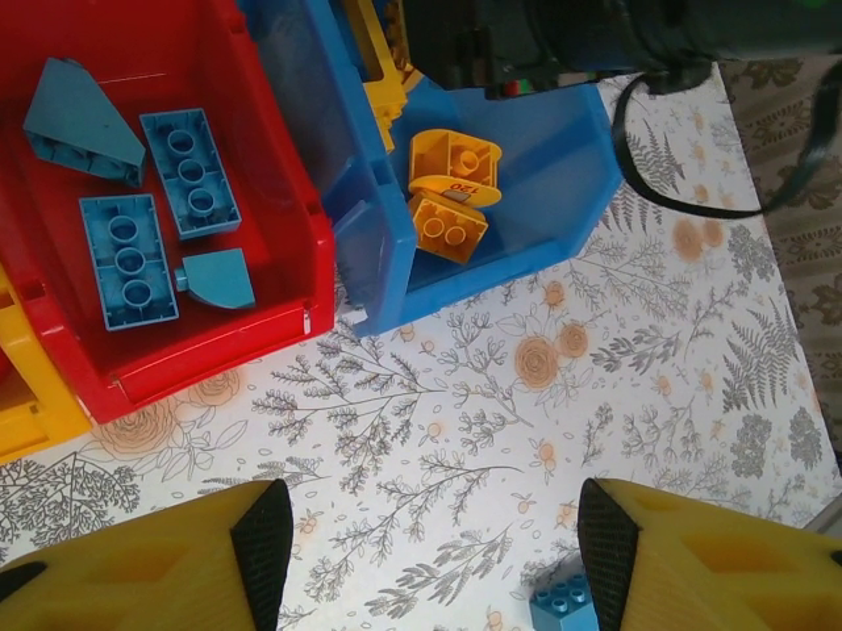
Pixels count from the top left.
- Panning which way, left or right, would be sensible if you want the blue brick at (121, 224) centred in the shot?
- left
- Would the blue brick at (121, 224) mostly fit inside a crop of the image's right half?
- no
